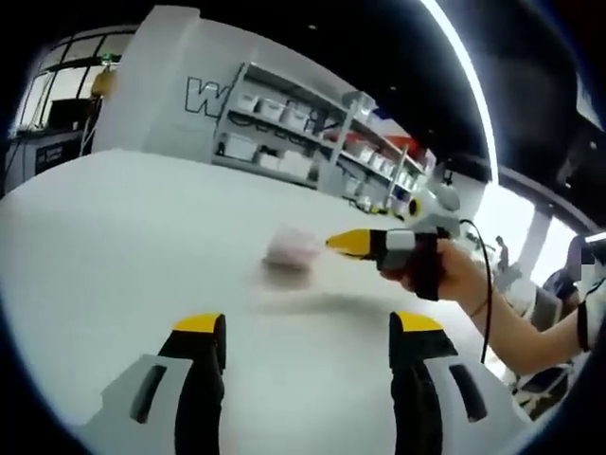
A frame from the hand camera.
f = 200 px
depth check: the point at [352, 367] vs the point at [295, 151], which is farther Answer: The point at [295, 151].
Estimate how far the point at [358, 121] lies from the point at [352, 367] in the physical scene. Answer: 2.96m.
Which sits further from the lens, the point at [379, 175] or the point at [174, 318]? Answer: The point at [379, 175].
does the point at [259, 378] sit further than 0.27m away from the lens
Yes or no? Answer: No.
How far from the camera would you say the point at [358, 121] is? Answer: 2.52m.
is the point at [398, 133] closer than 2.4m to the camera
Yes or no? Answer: No.
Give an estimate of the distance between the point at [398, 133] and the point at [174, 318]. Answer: 4.50m.
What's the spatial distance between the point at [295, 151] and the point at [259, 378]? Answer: 3.15m.
